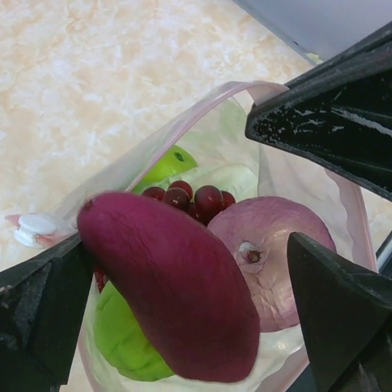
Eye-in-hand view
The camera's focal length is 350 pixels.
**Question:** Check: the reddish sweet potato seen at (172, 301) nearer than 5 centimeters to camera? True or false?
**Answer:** False

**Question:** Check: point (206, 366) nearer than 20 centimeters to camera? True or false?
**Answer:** True

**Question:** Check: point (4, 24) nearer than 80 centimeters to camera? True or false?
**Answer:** True

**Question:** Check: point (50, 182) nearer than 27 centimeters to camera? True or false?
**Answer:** False

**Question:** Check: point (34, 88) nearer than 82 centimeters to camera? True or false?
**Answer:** True

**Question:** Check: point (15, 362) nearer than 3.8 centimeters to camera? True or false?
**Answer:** False

